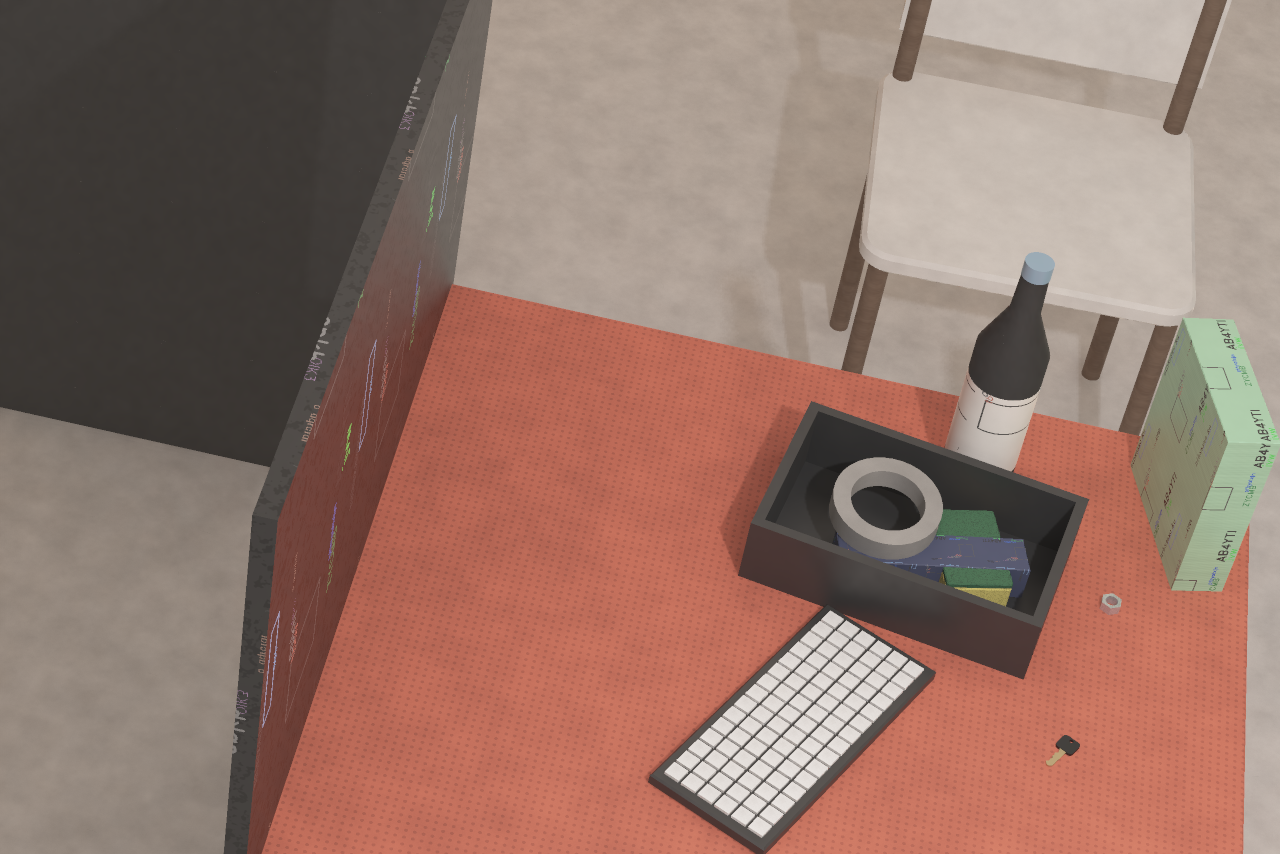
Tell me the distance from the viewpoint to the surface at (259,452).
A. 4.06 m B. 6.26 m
A.

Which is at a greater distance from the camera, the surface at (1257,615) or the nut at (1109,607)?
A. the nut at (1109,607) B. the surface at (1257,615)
B.

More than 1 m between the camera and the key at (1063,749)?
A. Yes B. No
A.

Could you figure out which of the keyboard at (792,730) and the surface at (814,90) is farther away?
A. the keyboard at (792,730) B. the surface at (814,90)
B.

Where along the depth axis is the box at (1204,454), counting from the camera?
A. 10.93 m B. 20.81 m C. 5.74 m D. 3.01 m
D.

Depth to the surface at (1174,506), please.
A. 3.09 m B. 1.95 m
A.

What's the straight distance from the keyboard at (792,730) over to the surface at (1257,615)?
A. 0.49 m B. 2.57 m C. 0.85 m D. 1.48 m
D.

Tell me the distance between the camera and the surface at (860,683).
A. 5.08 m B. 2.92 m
B.

